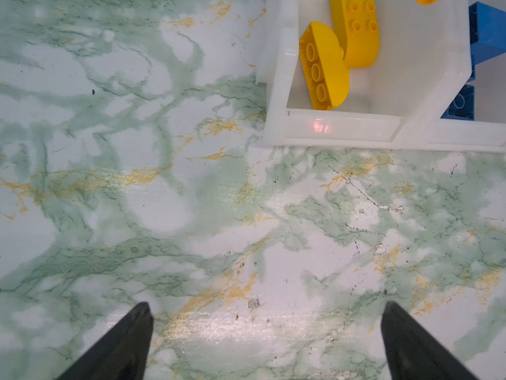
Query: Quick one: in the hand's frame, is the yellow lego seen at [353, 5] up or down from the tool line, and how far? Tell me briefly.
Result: Offset is 104 millimeters up.
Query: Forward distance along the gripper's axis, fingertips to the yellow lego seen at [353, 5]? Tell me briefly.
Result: 193 millimeters more.
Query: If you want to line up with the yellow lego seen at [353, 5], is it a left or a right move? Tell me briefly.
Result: Right!
